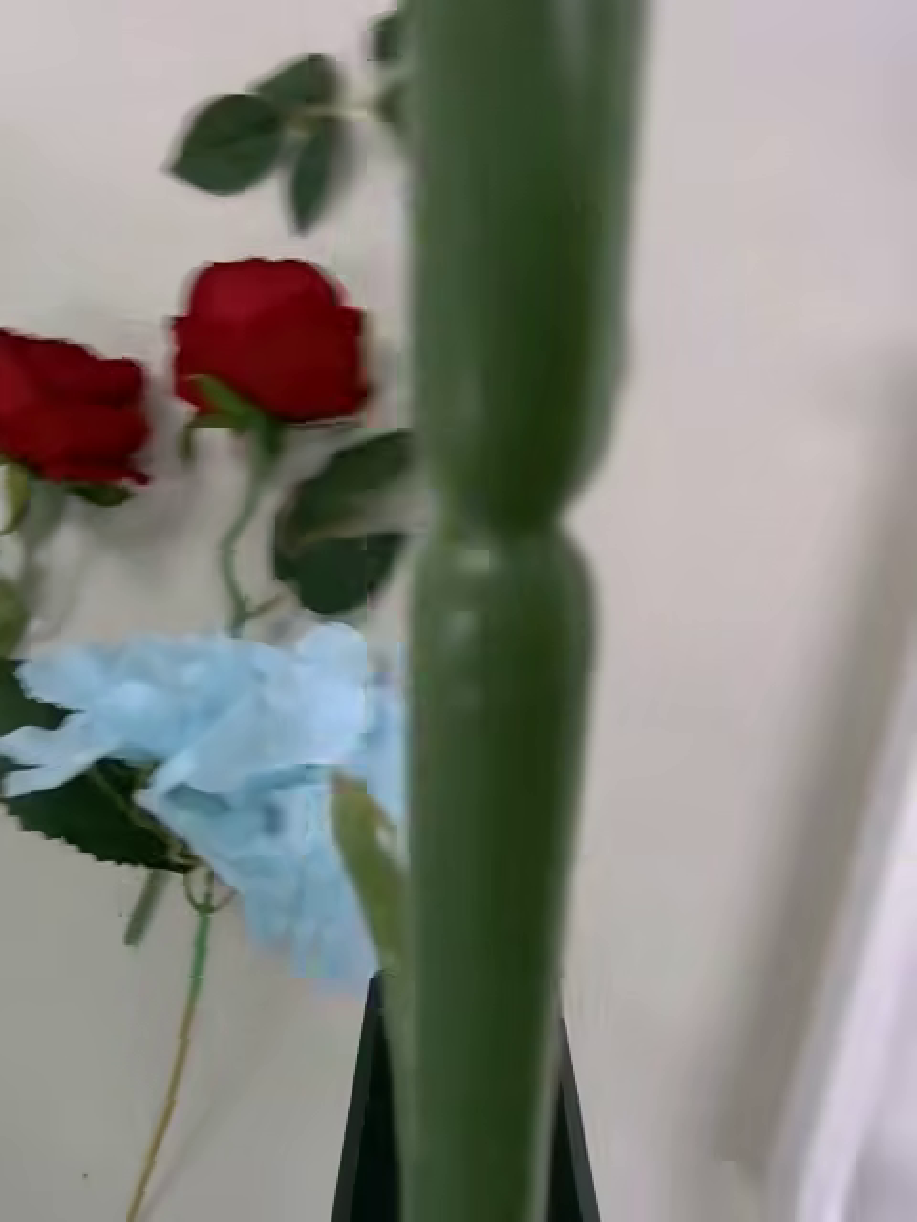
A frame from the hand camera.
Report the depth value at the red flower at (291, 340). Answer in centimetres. I'd estimate 30.0 centimetres.
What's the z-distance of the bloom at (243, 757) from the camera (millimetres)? Maybe 230 millimetres.
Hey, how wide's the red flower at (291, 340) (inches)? 2.9 inches or so.
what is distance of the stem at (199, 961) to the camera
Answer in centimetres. 33.4 centimetres, roughly.
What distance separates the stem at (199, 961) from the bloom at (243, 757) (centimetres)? Roughly 16.1 centimetres in a straight line.
